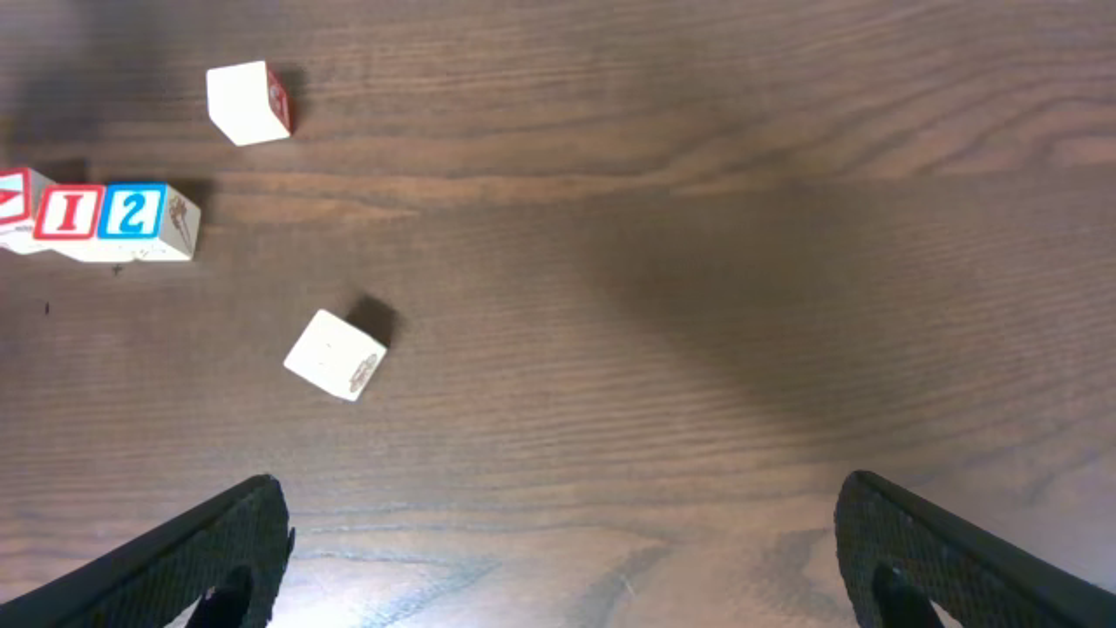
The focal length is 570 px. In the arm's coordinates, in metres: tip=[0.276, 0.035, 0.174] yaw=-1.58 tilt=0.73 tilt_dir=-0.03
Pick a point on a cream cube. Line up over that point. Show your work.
Cream cube: at (25, 184)
Going straight down, the gripper lands at: (548, 497)
Offset right in the picture ≈ -0.256 m
Offset up in the picture ≈ 0.144 m
Picture right, in the arm's axes = (cos(yaw), sin(yaw)) = (cos(-1.58), sin(-1.58)) = (-0.009, -1.000)
Picture up, in the arm's axes = (-sin(yaw), cos(yaw)) = (1.000, -0.009)
Move = offset right · picture right + offset up · picture up = -0.256 · (-0.009, -1.000) + 0.144 · (1.000, -0.009) = (0.146, 0.255) m
New position = tip + move = (0.276, 0.035) + (0.146, 0.255) = (0.422, 0.290) m
Distance to move = √(0.146² + 0.255²) = 0.294 m
Lined up before moving (within 0.02 m)? 0.294 ≥ 0.02, so no
